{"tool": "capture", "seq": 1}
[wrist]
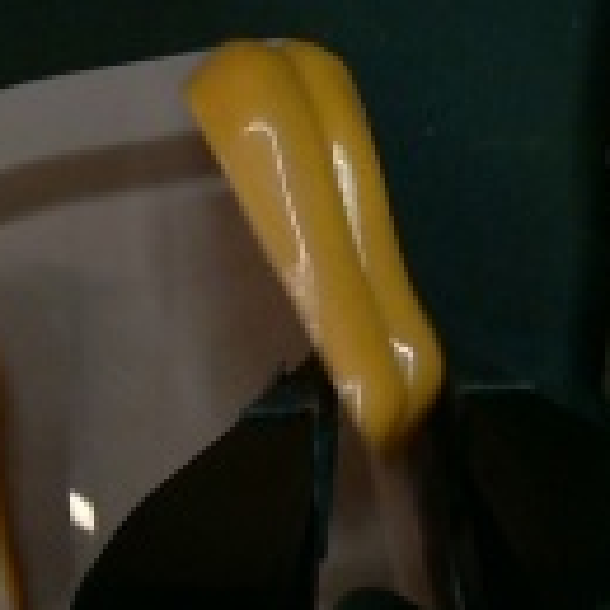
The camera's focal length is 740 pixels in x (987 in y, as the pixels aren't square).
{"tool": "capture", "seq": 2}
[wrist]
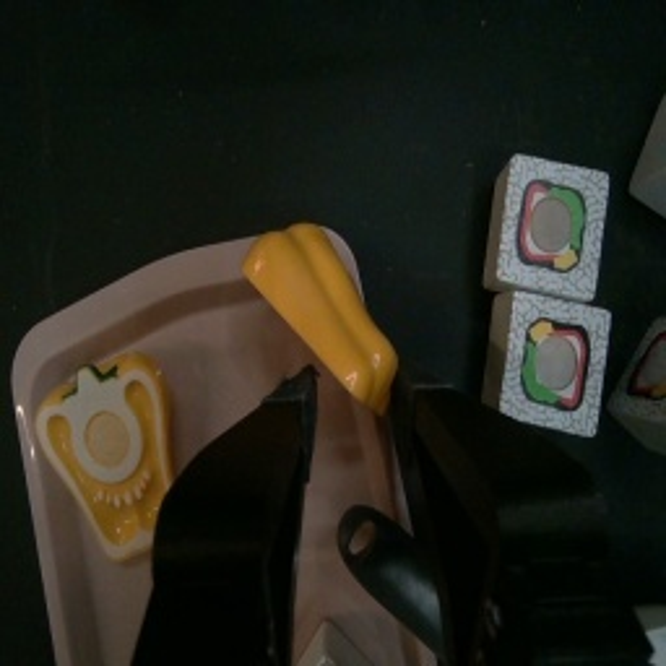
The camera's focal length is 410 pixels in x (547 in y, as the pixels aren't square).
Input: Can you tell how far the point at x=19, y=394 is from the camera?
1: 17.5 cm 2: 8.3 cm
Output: 1
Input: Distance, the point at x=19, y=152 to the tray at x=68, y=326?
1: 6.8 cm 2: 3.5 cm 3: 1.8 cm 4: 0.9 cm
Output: 1
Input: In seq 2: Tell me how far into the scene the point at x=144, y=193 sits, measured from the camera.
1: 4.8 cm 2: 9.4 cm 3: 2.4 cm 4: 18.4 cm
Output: 4
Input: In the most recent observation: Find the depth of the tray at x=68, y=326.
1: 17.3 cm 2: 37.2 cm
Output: 1
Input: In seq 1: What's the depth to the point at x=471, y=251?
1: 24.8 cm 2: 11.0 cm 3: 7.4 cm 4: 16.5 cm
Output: 4
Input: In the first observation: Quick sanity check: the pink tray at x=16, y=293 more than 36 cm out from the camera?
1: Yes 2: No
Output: 2
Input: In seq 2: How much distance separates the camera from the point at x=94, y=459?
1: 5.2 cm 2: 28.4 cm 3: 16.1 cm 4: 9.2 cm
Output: 3
